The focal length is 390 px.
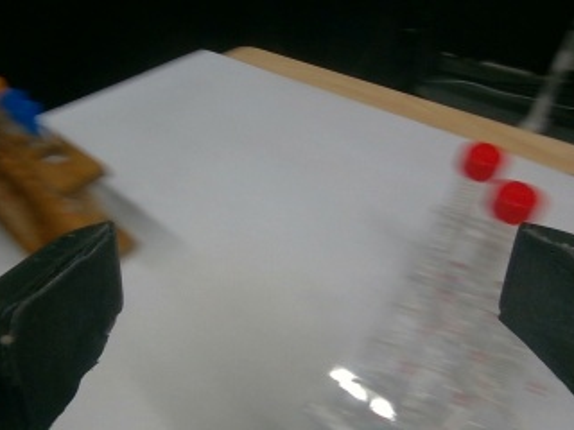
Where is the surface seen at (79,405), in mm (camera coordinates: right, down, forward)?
(-125, 116, 229)

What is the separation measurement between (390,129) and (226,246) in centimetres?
24.8

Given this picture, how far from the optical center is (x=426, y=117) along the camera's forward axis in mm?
512

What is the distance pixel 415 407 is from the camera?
0.739ft

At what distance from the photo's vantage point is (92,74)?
3.086ft

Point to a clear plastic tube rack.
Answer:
(438, 350)

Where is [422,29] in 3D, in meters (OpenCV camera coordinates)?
(0.539, -0.742, 1.574)

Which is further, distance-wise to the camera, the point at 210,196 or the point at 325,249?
the point at 210,196

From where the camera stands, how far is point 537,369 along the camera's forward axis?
0.25 meters

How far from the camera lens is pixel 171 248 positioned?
323mm

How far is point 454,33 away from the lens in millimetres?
1990

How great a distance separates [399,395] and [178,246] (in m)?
0.20

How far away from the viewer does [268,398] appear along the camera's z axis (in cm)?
23.4

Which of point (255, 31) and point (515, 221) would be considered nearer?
point (515, 221)

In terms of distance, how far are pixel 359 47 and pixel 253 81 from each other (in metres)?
1.16

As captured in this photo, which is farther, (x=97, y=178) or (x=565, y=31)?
(x=565, y=31)

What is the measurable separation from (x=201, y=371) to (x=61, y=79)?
890 millimetres

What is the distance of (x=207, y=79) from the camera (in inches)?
22.02
